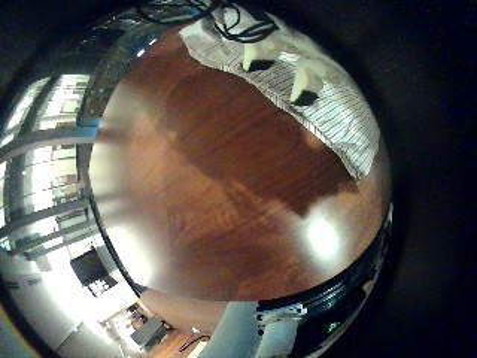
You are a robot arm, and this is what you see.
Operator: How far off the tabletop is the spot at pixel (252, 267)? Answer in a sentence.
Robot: Its height is 0 mm.
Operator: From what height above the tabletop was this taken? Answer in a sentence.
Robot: It's 113 mm up.
